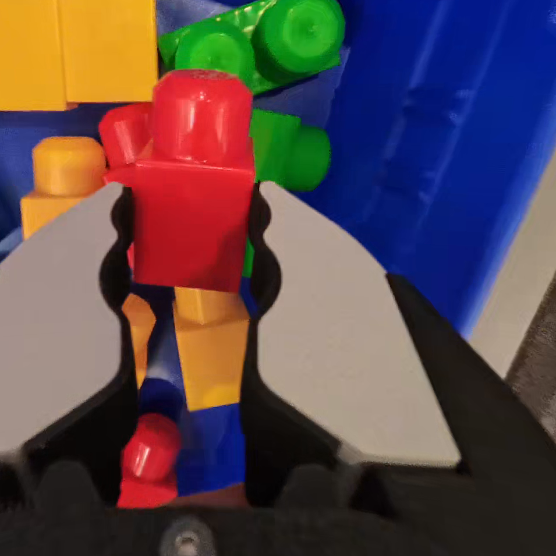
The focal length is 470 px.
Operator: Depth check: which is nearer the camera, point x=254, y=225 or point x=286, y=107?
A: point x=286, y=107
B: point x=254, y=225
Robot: B
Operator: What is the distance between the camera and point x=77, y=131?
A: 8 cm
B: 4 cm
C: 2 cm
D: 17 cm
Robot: D
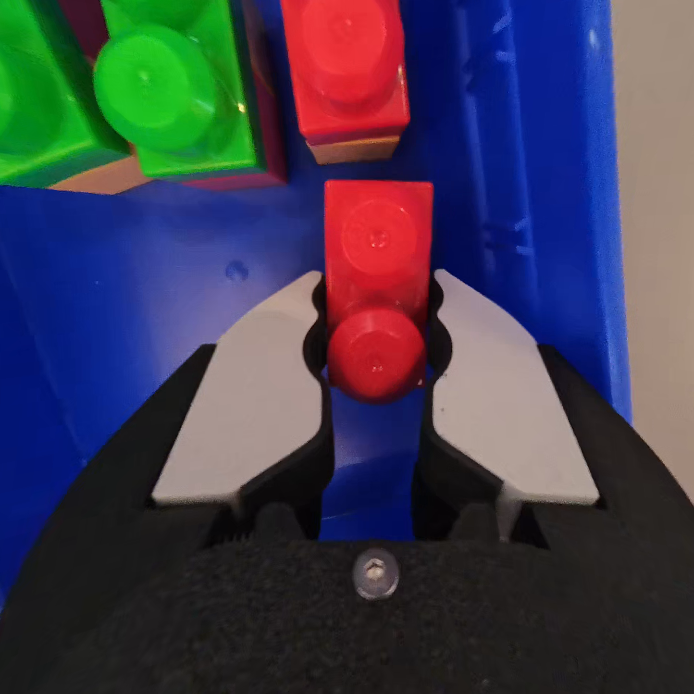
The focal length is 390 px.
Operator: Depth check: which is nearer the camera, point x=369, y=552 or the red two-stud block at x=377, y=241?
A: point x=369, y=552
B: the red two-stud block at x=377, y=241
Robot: A
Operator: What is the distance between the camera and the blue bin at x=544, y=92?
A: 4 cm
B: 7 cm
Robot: B
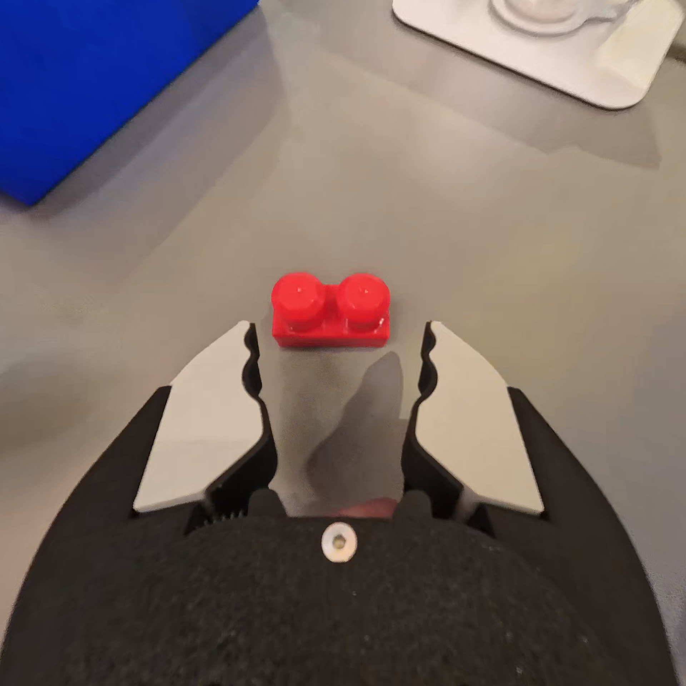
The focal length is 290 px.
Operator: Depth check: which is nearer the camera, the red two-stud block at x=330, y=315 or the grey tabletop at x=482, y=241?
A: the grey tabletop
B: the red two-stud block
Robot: B
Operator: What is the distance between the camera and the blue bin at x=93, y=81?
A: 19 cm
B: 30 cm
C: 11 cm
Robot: A
